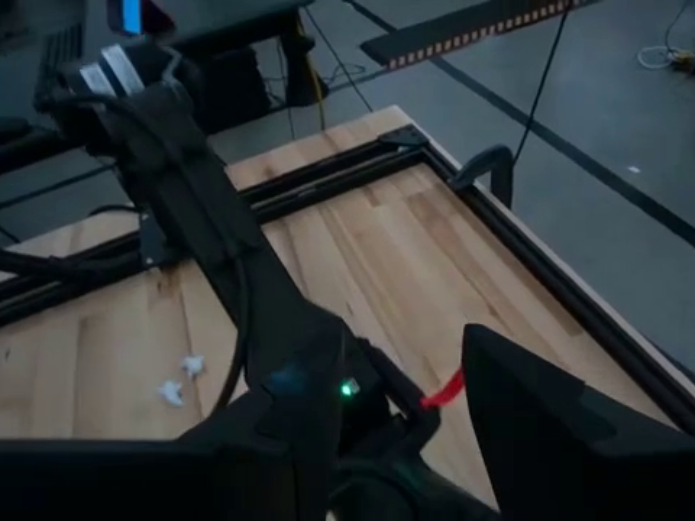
camera-to-point at (548, 130) distance	216.8 centimetres.
camera-to-point at (58, 363) distance	56.4 centimetres.
camera-to-point at (416, 212) distance	64.4 centimetres.
camera-to-point at (624, 262) distance	155.7 centimetres.
camera-to-point at (314, 145) distance	80.3 centimetres.
camera-to-point at (432, 154) distance	70.2 centimetres.
the point at (81, 201) depth value	249.7 centimetres.
